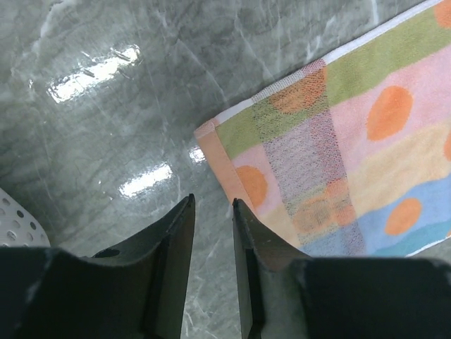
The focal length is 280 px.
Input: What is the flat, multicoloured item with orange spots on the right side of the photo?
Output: A piece of cloth
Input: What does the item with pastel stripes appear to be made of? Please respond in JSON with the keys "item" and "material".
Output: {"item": "pastel-striped item", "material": "fabric"}
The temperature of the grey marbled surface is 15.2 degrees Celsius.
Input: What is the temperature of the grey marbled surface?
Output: 15.2 degrees Celsius
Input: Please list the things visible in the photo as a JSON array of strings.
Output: ["grey marbled surface", "multicoloured cloth", "black gripper fingers", "pale perforated object"]
Input: From the tips of the fingers, how far forward along the approach axis is the towel near column 339, row 141, in metres? Just the number.
Output: 0.084
